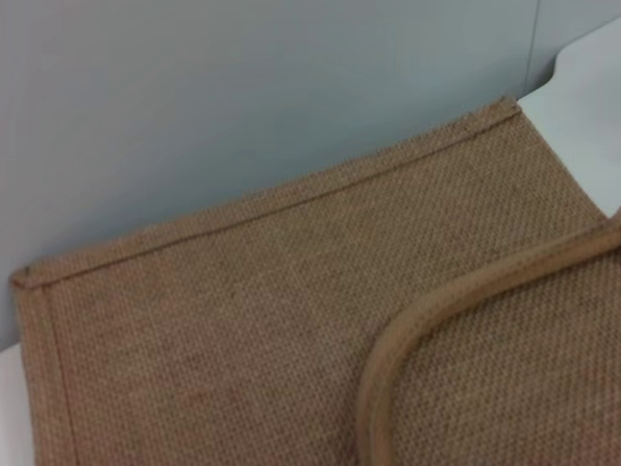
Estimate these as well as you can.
Tell me which of pixel 33,100 and pixel 274,171 is more distant from the lens.
Looks like pixel 274,171.

From this vantage point, how far off is pixel 503,14?
Close to 0.413 meters.

Which is farther from the spot the photo was taken from, pixel 390,136 or pixel 587,6?
Pixel 587,6.

Tell me the distance from the viewpoint to pixel 300,87.
Around 0.341 meters.

How far away from the viewer does pixel 315,62 sit?
That's 0.339 meters.

Between pixel 587,6 and pixel 390,136, what's the distance?
0.193 meters

